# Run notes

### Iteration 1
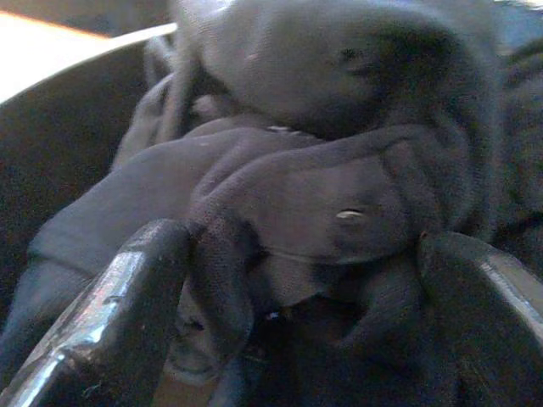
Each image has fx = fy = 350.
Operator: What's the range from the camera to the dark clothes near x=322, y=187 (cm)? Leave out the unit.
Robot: 9.9
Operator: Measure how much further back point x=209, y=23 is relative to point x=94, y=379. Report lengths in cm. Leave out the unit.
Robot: 7.3
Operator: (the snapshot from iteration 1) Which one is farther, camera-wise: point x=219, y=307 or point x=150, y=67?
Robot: point x=150, y=67

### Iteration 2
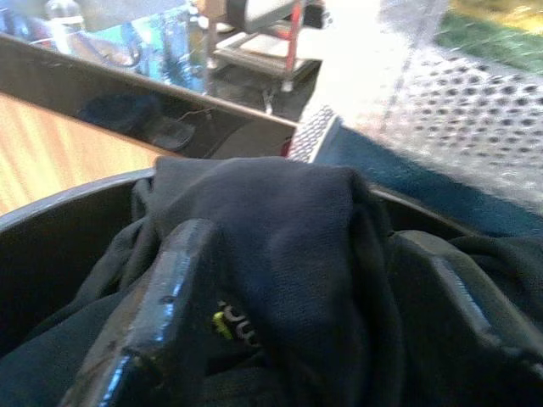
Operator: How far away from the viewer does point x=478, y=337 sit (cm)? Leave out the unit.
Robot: 6.1
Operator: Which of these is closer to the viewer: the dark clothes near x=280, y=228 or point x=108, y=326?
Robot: point x=108, y=326

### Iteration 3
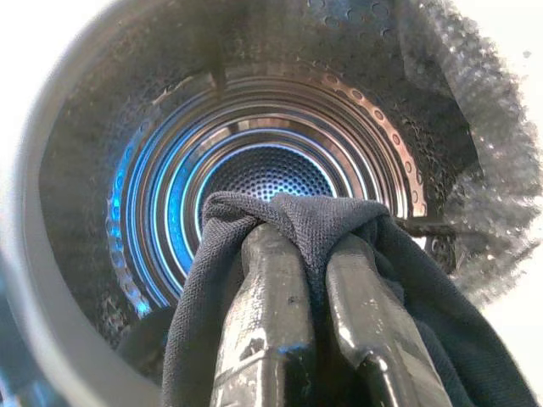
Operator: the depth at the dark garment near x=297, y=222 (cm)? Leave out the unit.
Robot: 8.0
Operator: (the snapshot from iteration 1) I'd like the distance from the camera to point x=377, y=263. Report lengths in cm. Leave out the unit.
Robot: 10.2
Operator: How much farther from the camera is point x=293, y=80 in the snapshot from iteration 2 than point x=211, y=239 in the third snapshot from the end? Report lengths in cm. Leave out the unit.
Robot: 34.4
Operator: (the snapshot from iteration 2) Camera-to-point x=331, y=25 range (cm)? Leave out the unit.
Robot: 21.8
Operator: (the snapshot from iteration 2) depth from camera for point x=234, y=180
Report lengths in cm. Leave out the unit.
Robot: 13.6
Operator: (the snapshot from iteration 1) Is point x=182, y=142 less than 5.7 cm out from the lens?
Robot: no
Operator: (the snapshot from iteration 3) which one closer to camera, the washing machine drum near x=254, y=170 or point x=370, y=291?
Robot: point x=370, y=291
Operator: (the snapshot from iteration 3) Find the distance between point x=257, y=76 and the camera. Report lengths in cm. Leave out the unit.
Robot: 67.6
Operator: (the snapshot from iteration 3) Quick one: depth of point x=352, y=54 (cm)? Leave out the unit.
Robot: 59.2
